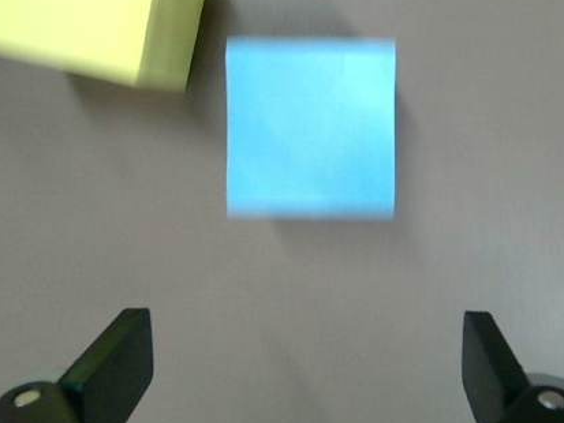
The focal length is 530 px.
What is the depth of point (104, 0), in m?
0.19
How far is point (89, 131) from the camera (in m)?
0.25
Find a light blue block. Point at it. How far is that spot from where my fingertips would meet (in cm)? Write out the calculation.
Where the fingertips would meet: at (307, 340), depth ≈ 16.4 cm
Light blue block: at (310, 101), depth ≈ 18.9 cm
Forward = object depth - fingertip depth = 18.9 - 16.4 = 2.5 cm
Right of the fingertips ≈ 0.0 cm
Down from the fingertips ≈ -7.6 cm
Distance = sqrt(forward^2 + right^2 + down^2) = sqrt(2.5^2 + 0.0^2 + (-7.6)^2) = 8.0 cm
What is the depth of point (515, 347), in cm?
25.2
